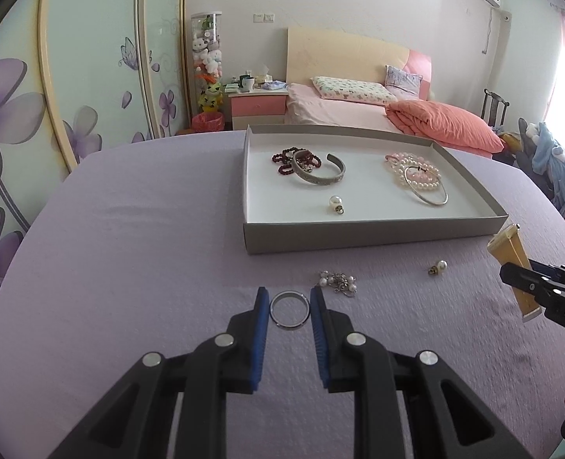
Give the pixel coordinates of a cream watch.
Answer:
(512,254)

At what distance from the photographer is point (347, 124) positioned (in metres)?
1.244

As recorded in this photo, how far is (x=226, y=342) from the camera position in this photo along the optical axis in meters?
0.072

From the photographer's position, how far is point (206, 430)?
3.9 centimetres

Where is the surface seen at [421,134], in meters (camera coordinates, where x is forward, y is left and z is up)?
(1.112, -0.774, 0.543)

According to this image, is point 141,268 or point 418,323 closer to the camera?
point 418,323

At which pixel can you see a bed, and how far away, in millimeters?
[350,106], 1492 millimeters

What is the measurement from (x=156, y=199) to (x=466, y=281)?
34.4 cm

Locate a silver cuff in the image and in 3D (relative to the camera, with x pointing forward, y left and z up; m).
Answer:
[317, 171], at (0.292, -0.043, 0.072)

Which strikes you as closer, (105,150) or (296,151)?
(296,151)

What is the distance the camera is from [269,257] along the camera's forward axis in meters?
0.199

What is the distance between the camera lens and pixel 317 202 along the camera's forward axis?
25.0 cm

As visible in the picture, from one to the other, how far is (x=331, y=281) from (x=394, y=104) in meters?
1.622

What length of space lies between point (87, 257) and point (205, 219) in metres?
0.138

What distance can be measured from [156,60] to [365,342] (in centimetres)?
170.9

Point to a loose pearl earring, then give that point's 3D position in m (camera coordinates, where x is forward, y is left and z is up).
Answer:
(438, 268), at (0.185, -0.143, -0.035)

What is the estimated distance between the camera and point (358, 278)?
0.609ft

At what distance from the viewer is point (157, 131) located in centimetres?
124.8

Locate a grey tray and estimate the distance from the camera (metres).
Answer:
(369, 233), 0.193 metres

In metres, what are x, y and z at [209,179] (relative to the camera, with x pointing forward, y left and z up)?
(0.277, 0.088, 0.060)

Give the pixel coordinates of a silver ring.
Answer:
[289, 310]

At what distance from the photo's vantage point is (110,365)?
12.0 centimetres

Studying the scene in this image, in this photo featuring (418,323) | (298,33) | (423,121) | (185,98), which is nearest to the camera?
(418,323)
